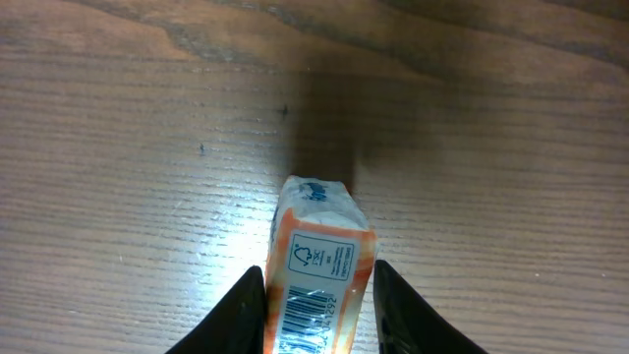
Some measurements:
Calling sorted(objects, key=lambda o: o.y) on pixel coordinates with y pointing down, which is last, the barcode or the slim orange pack?
the barcode
If y increases upward from the bottom of the image, is the y of the barcode minus the y of the slim orange pack positive or negative?
negative
